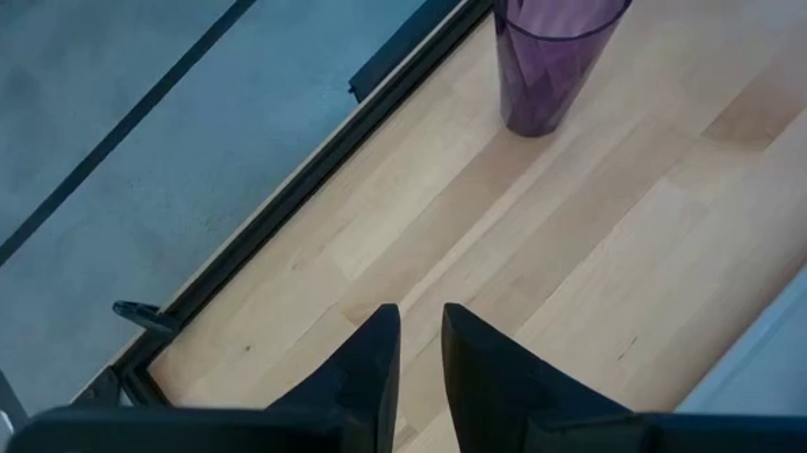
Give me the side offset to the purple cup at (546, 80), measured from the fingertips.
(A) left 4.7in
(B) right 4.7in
B
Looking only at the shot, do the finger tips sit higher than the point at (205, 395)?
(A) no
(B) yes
B
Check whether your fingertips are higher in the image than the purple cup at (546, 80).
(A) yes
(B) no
B
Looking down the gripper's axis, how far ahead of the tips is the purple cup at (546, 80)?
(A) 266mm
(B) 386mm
A
